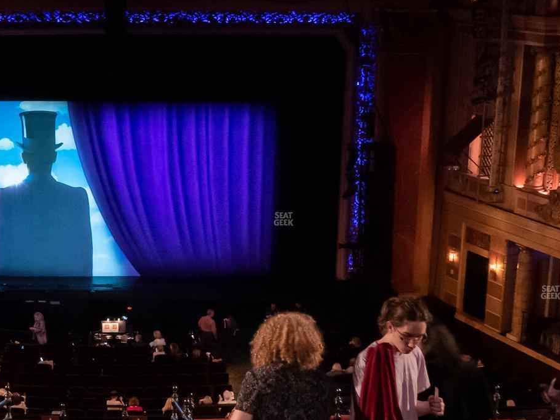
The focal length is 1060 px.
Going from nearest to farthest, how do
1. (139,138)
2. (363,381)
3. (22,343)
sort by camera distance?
1. (363,381)
2. (22,343)
3. (139,138)

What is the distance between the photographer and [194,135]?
24.6 metres

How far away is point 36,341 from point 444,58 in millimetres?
10762

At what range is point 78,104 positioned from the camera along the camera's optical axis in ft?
78.7

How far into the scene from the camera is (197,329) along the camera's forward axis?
2316cm

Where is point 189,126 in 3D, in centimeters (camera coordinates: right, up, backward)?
(-209, 194, -2451)

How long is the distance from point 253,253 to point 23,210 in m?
5.51

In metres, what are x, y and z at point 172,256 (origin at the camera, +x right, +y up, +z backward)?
(-2.53, -1.09, -25.03)

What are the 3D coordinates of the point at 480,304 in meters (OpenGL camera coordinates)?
(4.21, -2.03, -23.54)

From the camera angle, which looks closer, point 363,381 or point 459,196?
point 363,381

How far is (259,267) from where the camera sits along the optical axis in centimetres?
2527

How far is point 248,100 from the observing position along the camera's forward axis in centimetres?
2406

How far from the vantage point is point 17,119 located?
2366 centimetres

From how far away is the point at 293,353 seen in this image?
190 inches

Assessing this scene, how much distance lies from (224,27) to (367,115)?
3698mm

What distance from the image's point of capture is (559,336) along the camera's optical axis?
21.5 m

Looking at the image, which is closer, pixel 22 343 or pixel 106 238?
pixel 22 343

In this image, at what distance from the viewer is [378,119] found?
2402 centimetres

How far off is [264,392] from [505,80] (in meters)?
18.1

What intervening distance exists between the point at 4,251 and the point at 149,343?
5.03m

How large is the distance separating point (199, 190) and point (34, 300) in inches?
184

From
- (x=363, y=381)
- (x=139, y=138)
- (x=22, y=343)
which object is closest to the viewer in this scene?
(x=363, y=381)

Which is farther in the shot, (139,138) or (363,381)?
(139,138)
